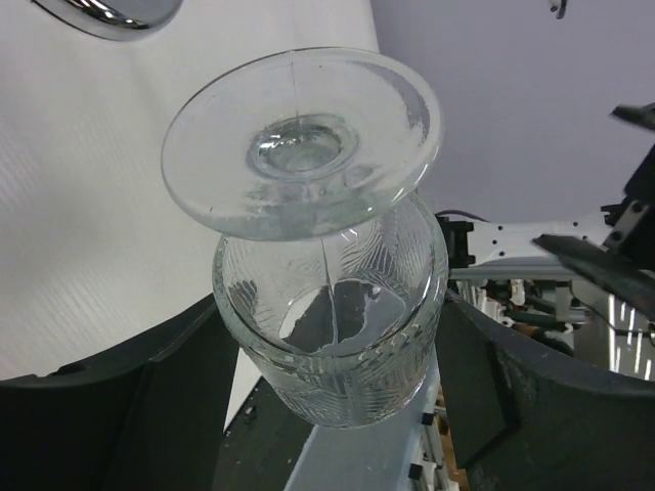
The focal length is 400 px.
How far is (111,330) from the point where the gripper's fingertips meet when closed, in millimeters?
178

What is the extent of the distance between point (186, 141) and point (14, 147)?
0.186 meters

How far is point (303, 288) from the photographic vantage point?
0.336ft

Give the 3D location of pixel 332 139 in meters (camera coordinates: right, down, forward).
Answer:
(0.000, -0.021, 0.081)

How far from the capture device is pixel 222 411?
12.4 cm

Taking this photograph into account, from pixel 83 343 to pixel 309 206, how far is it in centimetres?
22.9

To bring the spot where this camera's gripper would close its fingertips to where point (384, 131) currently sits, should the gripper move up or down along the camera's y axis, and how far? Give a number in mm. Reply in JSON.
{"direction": "up", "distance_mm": 42}

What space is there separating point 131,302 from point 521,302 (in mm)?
1383

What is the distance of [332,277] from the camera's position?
102 mm

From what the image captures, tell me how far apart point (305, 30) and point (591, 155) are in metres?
0.571

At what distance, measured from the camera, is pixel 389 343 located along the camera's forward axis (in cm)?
9.7

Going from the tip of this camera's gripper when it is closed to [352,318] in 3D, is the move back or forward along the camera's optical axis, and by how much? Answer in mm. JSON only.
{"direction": "back", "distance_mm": 49}

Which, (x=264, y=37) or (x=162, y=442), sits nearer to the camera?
(x=162, y=442)

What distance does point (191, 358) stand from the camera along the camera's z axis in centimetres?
9.9

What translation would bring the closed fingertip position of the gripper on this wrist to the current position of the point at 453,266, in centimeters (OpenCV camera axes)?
(16.5, 0.9, 39.9)

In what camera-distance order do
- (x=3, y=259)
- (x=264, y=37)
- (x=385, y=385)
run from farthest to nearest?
(x=264, y=37)
(x=3, y=259)
(x=385, y=385)

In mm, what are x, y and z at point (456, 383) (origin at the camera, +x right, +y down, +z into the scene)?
(36, 39, 115)

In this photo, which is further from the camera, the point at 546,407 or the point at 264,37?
the point at 264,37

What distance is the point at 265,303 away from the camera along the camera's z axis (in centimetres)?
10.4

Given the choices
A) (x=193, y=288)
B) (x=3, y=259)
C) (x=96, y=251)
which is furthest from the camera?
(x=193, y=288)

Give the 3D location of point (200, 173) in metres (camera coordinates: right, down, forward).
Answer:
(-0.026, -0.014, 0.079)

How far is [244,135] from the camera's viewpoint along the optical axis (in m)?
0.083

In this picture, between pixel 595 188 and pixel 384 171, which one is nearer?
pixel 384 171

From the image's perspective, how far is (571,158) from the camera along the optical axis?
74.1 cm

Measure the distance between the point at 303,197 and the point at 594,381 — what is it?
0.058 meters

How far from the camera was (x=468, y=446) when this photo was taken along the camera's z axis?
0.104m

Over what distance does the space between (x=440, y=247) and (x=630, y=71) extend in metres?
0.755
